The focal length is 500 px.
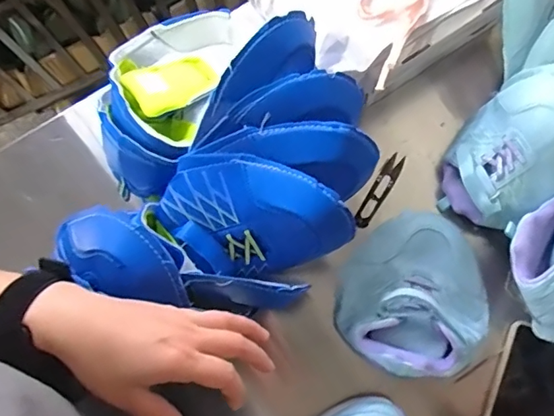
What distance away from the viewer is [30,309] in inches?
12.87

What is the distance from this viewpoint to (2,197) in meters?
0.655

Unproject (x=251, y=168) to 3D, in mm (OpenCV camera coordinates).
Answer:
(-23, -37, 462)

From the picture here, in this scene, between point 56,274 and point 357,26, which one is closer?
point 56,274

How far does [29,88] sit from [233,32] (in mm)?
882

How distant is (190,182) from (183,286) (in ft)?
0.369

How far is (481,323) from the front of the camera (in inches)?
21.66

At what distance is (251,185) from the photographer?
1.528ft

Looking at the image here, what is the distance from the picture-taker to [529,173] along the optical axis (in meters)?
0.506

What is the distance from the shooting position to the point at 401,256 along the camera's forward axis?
0.553 metres

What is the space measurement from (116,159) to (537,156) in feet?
1.507

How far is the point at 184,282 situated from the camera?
44.0 cm

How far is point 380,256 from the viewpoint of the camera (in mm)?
563

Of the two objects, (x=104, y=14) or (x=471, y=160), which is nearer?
(x=471, y=160)

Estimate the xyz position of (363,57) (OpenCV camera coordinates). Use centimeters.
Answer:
(9.3, -16.3, 53.1)

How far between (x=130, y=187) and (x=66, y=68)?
2.822 ft

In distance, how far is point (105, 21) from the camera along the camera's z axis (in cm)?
122.8

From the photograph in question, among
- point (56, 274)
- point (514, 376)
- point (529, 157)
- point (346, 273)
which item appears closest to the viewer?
point (56, 274)

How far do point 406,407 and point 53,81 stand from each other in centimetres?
115.3

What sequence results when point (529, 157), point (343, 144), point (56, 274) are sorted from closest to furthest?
point (56, 274), point (343, 144), point (529, 157)

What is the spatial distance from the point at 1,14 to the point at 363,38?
0.923 metres

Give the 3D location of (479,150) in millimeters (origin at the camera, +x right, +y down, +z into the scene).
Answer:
(229, -65, 548)
